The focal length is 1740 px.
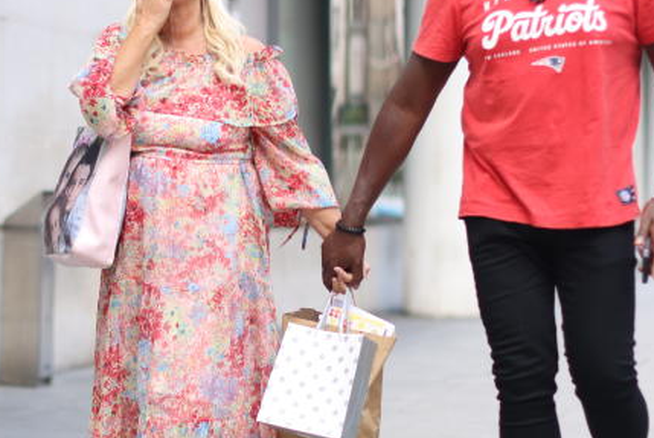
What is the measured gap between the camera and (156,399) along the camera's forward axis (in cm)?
470

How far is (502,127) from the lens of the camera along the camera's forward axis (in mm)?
4395

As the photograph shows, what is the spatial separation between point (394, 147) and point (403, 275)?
43.5 feet

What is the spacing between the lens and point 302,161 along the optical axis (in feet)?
16.3

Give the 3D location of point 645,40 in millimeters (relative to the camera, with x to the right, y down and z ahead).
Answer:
(800, -448, 4402)

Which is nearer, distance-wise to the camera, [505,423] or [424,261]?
[505,423]

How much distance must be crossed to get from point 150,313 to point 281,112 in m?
0.69

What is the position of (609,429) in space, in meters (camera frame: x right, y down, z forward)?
(0.73, 0.54, 4.49)

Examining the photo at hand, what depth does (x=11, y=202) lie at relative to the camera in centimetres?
1088

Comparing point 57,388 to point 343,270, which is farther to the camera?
point 57,388

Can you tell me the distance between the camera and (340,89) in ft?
59.9

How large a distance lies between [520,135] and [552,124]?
0.29ft

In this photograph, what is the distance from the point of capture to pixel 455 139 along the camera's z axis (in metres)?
17.2

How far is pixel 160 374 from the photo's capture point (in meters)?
4.71

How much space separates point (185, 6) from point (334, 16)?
13270mm

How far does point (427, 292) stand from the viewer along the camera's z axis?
1747cm

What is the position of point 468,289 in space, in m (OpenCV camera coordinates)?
(1.42, 0.71, 17.51)

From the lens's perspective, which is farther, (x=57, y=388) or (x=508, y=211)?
(x=57, y=388)

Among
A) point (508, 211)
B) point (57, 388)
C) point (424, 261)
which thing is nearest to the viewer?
point (508, 211)

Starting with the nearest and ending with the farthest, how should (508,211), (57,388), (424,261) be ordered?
(508,211)
(57,388)
(424,261)

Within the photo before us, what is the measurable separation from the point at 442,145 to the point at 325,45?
179cm

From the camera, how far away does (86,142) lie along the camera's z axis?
4852mm

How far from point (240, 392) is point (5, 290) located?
610cm
